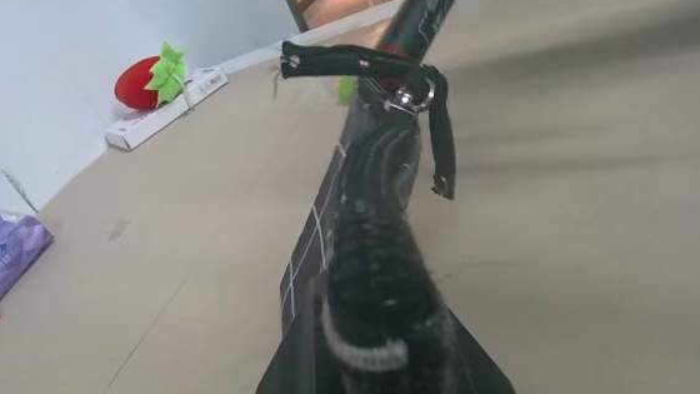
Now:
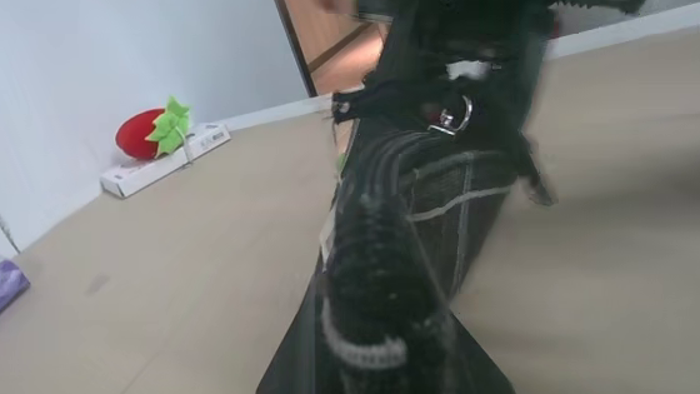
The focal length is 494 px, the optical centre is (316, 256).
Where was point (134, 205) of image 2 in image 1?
[140, 157]
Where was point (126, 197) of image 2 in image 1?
[132, 148]
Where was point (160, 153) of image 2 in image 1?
[160, 101]
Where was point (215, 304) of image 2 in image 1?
[230, 235]
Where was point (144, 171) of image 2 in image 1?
[147, 122]
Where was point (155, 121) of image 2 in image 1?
[152, 70]
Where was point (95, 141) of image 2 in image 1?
[96, 97]
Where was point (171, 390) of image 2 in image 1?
[199, 313]
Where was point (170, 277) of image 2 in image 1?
[185, 216]
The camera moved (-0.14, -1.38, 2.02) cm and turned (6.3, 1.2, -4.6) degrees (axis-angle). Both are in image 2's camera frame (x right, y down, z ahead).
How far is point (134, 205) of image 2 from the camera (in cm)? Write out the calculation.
Same point in image 1: (140, 157)
Lens distortion: small
Corrected for the turn = (140, 157) rotated by (-6.3, -1.2, 4.6) degrees = (138, 198)
Shift in y = 198 - 205 = -7 px, too small to triangulate
Depth by eye ≈ 61.7 cm
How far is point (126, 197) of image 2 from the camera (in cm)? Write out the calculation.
Same point in image 1: (132, 148)
Lens distortion: small
Corrected for the turn = (132, 148) rotated by (-6.3, -1.2, 4.6) degrees = (131, 189)
Shift in y = 189 - 197 = -8 px, too small to triangulate
Depth by eye ≈ 65.7 cm
